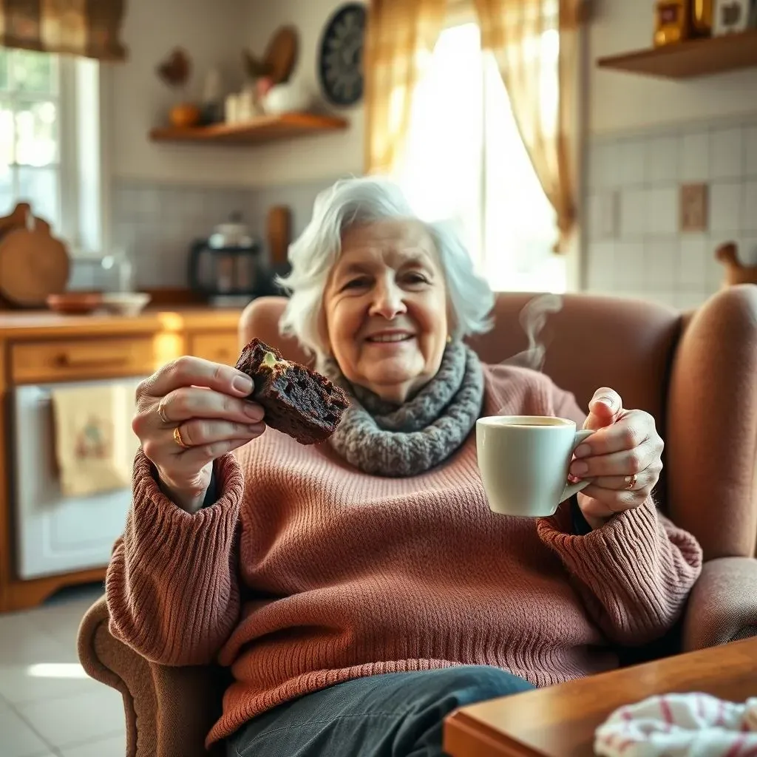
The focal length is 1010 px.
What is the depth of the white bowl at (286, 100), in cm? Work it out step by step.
Opposite edges: (261, 103), (311, 95)
Physical span ≈ 20.6 cm
Span in pixels = √((311 − 261)² + (103 − 95)²) = 51 px
Distance = focal length × physical span ÷ span in pixels = 1010 × 20.6 ÷ 51 = 408.0 cm
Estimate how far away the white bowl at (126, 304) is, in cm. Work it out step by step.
Opposite edges: (101, 299), (150, 299)
Physical span ≈ 17.4 cm
Span in pixels = 150 − 101 = 49 px
Distance = focal length × physical span ÷ span in pixels = 1010 × 17.4 ÷ 49 = 358.7 cm
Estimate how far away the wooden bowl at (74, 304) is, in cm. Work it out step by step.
Opposite edges: (46, 303), (102, 303)
Physical span ≈ 19.4 cm
Span in pixels = 102 − 46 = 56 px
Distance = focal length × physical span ÷ span in pixels = 1010 × 19.4 ÷ 56 = 349.9 cm
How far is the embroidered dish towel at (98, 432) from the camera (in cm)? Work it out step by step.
Opposite edges: (92, 382), (92, 495)
Physical span ≈ 36.8 cm
Span in pixels = 495 − 382 = 113 px
Distance = focal length × physical span ÷ span in pixels = 1010 × 36.8 ÷ 113 = 328.9 cm
